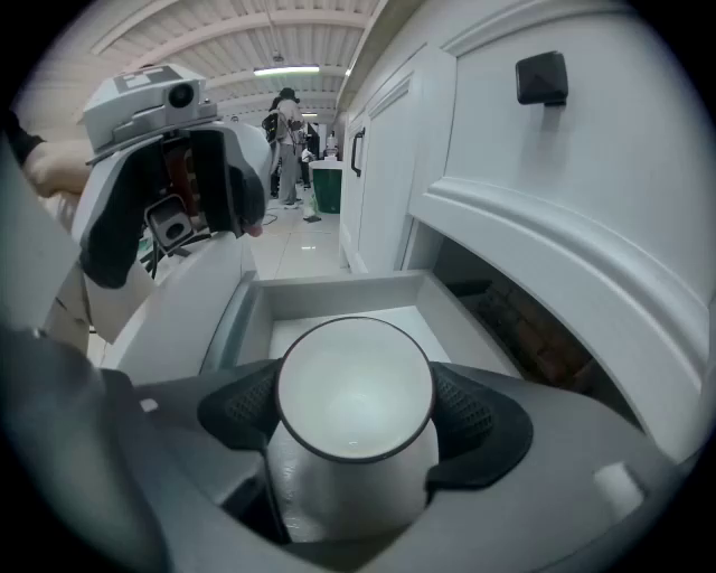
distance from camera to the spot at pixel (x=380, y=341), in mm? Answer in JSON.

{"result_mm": 82}

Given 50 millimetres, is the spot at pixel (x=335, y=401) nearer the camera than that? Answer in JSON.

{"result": false}

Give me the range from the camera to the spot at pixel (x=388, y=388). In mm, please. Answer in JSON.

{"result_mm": 72}

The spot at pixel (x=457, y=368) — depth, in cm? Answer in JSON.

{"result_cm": 6.4}

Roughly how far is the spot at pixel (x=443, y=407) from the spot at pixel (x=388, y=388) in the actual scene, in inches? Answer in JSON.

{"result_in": 1.1}

